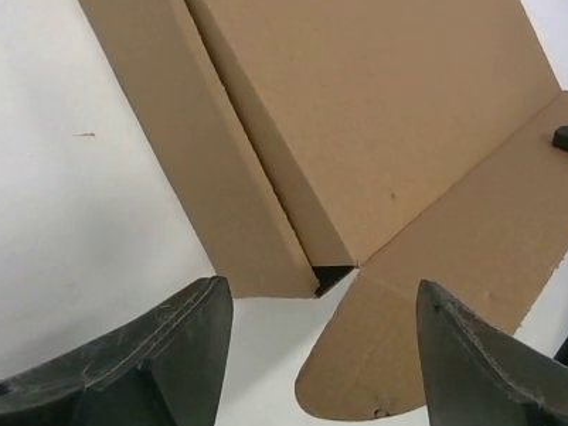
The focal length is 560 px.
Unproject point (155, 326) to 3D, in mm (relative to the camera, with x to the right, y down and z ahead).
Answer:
(-24, 21, 106)

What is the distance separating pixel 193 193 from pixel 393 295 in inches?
4.04

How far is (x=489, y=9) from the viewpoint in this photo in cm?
33.4

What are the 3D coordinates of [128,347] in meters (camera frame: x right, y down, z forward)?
(-0.026, 0.023, 0.095)

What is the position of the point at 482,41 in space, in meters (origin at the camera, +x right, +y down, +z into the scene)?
(0.117, -0.101, 0.319)

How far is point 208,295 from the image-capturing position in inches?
5.01

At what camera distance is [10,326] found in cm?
21.4

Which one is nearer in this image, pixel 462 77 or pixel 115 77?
pixel 115 77

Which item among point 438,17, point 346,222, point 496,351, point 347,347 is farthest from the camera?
point 438,17

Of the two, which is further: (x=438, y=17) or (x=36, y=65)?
(x=438, y=17)

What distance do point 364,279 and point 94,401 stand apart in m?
0.150

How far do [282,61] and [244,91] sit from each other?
0.85 inches

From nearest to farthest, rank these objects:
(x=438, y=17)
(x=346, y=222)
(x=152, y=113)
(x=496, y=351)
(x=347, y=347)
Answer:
1. (x=496, y=351)
2. (x=347, y=347)
3. (x=346, y=222)
4. (x=152, y=113)
5. (x=438, y=17)

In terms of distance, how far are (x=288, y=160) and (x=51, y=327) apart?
0.112m

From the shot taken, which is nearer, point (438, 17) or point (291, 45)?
point (291, 45)

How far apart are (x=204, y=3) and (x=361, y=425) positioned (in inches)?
9.42

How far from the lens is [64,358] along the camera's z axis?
92 millimetres

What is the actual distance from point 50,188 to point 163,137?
5.0cm

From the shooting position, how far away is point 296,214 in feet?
0.725

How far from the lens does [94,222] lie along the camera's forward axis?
0.237m

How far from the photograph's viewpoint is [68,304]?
22.7cm

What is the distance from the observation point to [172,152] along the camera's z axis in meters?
0.248

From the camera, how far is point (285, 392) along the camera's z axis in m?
0.285
